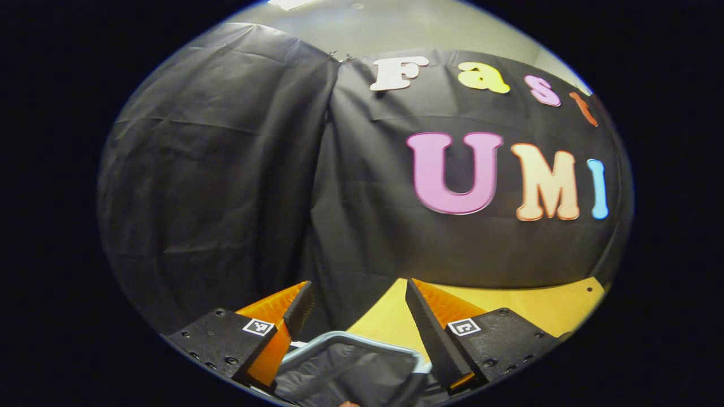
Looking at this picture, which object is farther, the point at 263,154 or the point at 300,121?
the point at 300,121

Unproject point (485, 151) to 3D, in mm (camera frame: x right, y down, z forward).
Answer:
(406, -209, 467)

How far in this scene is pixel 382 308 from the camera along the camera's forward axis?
0.47 meters

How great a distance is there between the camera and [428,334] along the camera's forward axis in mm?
75

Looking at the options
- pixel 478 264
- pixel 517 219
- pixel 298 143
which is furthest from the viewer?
pixel 298 143

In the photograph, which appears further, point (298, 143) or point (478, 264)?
point (298, 143)

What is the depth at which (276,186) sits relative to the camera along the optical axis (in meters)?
0.60

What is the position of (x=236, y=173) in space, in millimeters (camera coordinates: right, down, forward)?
(-386, -119, 453)

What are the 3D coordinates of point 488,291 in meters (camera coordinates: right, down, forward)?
(0.461, 0.349, 0.467)

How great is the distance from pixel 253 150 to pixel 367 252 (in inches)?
25.19

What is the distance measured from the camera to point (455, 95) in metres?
0.51

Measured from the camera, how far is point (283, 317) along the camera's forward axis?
0.268 ft

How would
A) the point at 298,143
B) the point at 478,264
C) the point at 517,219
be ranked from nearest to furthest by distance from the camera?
1. the point at 517,219
2. the point at 478,264
3. the point at 298,143

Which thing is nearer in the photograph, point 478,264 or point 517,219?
point 517,219

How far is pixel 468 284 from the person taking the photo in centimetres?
56.2

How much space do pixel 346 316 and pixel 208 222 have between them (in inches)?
31.92

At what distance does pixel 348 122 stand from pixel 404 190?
41.1 centimetres

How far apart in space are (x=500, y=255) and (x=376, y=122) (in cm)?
76.0

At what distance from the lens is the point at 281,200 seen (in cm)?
63.0

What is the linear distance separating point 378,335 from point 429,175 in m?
0.58

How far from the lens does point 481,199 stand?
50.8cm

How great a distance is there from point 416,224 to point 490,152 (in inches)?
15.89

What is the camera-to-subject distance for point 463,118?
506mm
